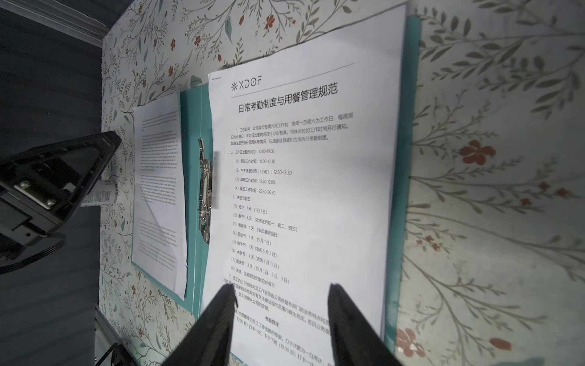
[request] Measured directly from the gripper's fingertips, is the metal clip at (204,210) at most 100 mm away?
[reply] nope
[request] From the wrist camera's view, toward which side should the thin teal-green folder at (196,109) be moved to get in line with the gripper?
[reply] right
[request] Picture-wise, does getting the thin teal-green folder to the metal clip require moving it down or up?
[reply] down
